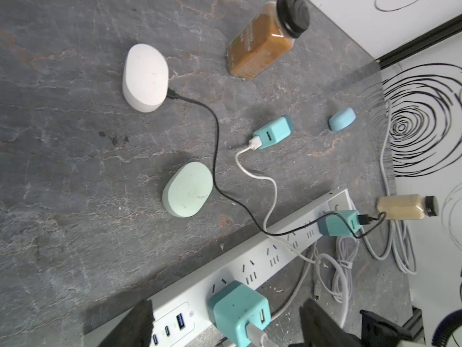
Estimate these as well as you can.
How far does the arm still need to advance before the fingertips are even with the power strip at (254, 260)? The along-axis distance from the fingertips to the power strip at (254, 260) works out to 12.4 centimetres.
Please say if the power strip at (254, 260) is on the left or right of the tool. Relative to the end effector, the power strip at (254, 260) falls on the right.
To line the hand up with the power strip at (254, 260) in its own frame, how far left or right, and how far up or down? The sideways and vertical offset from the gripper's axis to the power strip at (254, 260) is 3.4 centimetres right and 10.1 centimetres down.
